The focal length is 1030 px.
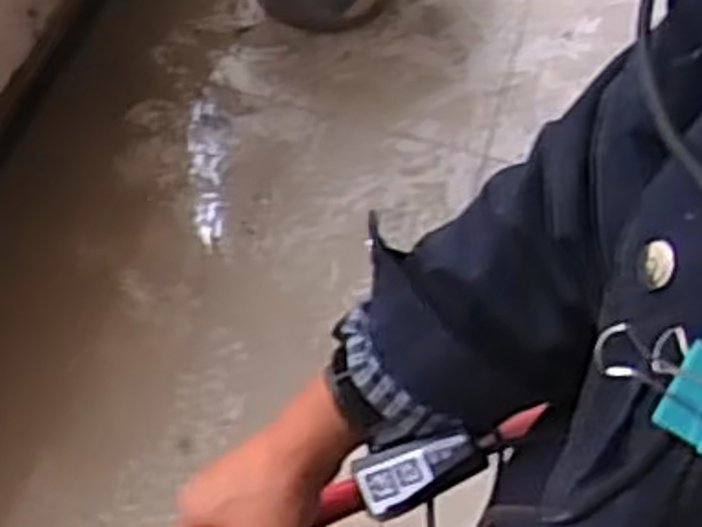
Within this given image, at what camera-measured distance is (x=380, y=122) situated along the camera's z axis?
181.0 cm

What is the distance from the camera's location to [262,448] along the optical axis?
60.7 centimetres

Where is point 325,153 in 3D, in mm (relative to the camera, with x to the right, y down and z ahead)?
(-45, -188, 1765)

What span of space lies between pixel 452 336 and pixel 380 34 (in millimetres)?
1449

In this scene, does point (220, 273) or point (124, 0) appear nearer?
point (220, 273)

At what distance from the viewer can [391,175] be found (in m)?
1.73

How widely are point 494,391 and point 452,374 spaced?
0.02 metres

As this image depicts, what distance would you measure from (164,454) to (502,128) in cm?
78.6

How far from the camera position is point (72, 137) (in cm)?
164.6

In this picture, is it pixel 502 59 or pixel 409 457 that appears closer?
pixel 409 457

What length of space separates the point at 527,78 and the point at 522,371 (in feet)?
4.58

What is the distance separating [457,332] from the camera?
535 millimetres

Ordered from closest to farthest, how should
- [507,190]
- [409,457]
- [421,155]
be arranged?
1. [507,190]
2. [409,457]
3. [421,155]

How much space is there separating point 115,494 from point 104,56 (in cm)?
76.6

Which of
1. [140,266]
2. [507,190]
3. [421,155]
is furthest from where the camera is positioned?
[421,155]

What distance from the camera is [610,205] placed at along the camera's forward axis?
0.41 meters

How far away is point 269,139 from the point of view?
1771mm

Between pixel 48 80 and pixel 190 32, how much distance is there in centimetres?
32.2

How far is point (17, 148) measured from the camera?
160.5 cm

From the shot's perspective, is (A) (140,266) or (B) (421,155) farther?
(B) (421,155)

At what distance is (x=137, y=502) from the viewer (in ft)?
4.63

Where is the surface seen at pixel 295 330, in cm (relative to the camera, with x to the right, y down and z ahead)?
(-8.4, 9.8, 155.2)

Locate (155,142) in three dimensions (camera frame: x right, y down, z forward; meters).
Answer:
(-0.333, -0.205, 1.727)
